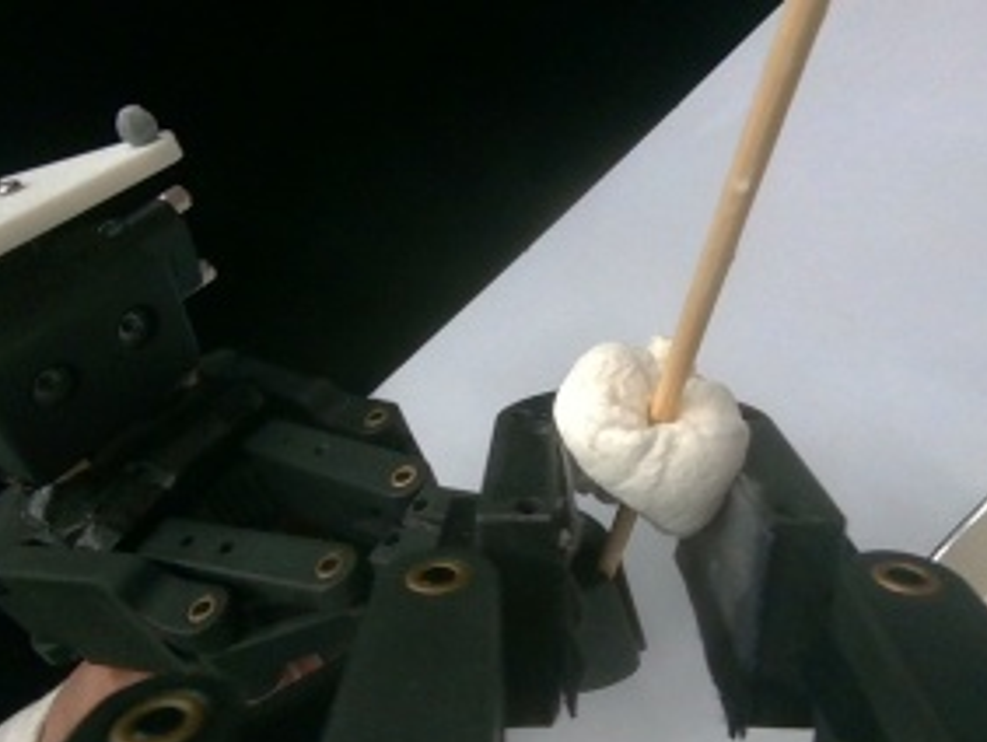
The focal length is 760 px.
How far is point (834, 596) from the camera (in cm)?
7.3
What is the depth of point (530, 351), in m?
0.386
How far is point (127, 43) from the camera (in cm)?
78.5
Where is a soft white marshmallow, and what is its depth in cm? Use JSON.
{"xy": [663, 463], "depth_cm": 8.4}
